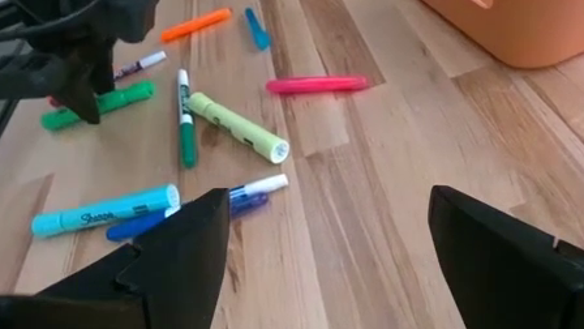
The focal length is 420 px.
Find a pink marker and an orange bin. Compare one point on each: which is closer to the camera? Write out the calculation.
Pink marker: at (296, 85), depth: about 36.2 cm
Orange bin: at (535, 15), depth: about 26.1 cm
Depths: 26.1 < 36.2
Closer to the camera: orange bin
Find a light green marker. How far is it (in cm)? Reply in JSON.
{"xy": [270, 145], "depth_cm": 31.1}
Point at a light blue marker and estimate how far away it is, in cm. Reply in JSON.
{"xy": [146, 201], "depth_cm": 31.0}
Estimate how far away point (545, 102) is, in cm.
28.4
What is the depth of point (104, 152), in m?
0.391
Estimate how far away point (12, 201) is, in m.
0.381
